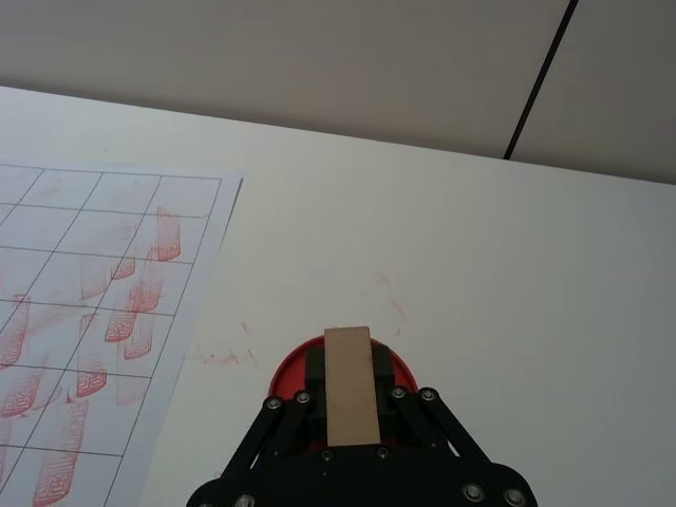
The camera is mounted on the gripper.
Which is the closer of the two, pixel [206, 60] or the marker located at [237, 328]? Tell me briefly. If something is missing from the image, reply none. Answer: none
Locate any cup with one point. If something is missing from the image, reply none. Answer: none
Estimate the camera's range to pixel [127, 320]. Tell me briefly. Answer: About 21 centimetres.
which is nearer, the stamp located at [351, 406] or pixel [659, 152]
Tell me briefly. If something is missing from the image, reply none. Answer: The stamp located at [351, 406] is nearer.
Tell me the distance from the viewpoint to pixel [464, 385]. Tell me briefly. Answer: Pixel [464, 385] sits about 21 centimetres away.
